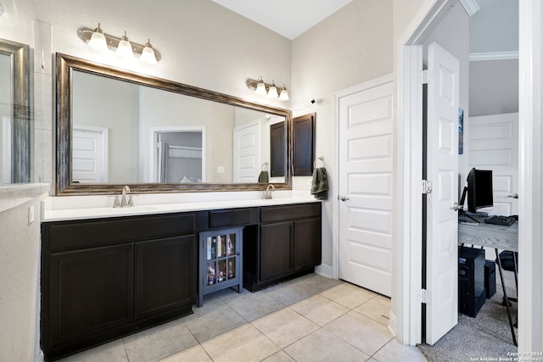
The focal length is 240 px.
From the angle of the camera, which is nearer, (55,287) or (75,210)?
(55,287)

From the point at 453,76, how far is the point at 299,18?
6.59 ft

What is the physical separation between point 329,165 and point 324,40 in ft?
5.25

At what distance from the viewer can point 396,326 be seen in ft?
5.96

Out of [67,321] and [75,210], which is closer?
[67,321]

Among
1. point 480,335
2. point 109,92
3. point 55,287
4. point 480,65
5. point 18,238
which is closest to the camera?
point 18,238

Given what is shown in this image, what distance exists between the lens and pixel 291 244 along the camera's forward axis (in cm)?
280

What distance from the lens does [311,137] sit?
3186mm

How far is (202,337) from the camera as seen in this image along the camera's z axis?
1.81 m

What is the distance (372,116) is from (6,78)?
9.02ft

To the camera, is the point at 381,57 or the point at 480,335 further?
the point at 381,57

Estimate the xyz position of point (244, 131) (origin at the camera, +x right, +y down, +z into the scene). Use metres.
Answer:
(-0.34, -0.62, 3.07)

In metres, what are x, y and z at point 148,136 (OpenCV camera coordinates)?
(-1.20, -0.43, 2.37)

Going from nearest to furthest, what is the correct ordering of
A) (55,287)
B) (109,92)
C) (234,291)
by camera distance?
(55,287) < (109,92) < (234,291)

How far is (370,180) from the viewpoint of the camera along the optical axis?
103 inches

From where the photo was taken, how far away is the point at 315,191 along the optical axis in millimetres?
3010

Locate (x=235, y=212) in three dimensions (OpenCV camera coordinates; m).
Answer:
(-0.35, 0.31, 2.37)

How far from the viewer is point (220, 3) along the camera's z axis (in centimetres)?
279

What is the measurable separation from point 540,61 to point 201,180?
2.56 m

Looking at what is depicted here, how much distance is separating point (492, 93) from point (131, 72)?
16.0ft

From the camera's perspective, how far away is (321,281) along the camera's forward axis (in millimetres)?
2881

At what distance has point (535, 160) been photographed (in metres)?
0.68

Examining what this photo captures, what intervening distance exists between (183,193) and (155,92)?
41.1 inches
